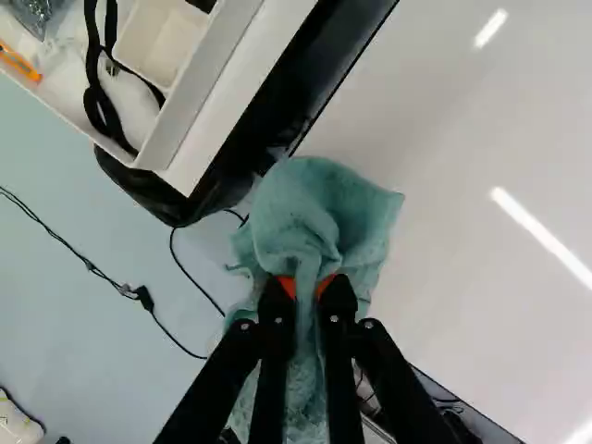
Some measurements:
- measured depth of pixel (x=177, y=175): 10.7 inches
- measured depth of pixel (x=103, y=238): 43.2 inches
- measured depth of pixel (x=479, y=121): 7.3 inches
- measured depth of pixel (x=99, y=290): 45.3 inches
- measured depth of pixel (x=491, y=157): 7.4 inches
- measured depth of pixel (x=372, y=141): 7.7 inches
